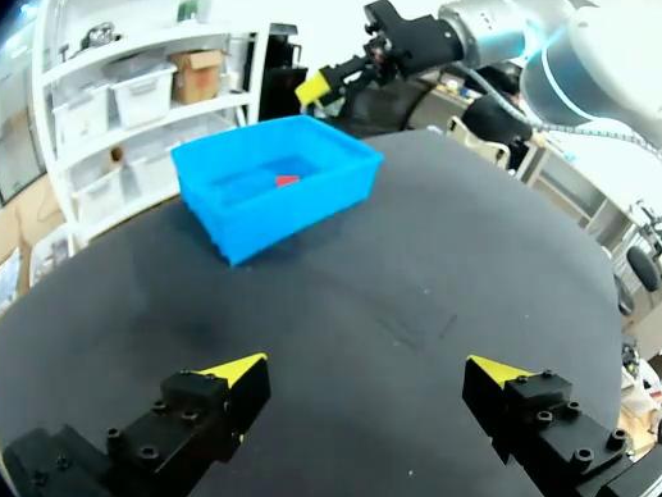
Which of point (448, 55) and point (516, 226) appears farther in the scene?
point (516, 226)

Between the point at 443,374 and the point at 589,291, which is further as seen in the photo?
the point at 589,291

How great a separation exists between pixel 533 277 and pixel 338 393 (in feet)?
1.135

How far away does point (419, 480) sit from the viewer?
141mm

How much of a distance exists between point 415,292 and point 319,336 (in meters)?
0.117

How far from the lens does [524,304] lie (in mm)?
288

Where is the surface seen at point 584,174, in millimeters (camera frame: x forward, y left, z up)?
(1459, -2095, 670)

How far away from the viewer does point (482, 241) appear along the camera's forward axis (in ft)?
1.208

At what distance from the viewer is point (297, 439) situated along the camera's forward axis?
15.9cm

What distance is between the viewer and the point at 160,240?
27.1 centimetres

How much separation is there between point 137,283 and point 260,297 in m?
0.137

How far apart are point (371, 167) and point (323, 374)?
0.820ft

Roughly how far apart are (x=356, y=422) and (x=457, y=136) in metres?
1.776

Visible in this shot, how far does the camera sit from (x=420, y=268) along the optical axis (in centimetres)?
30.5

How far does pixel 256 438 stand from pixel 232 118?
1.736 m

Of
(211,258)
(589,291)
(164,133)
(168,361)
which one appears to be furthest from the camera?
(164,133)

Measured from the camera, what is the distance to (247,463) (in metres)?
0.140

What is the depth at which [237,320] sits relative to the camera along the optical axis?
223 millimetres

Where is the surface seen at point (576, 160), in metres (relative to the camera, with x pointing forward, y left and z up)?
(1.596, -2.188, 0.852)

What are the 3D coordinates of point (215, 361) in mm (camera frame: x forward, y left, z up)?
(192, 96, -90)

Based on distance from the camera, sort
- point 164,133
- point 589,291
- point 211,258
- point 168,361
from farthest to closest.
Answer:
point 164,133 → point 589,291 → point 211,258 → point 168,361

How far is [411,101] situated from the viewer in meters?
1.210
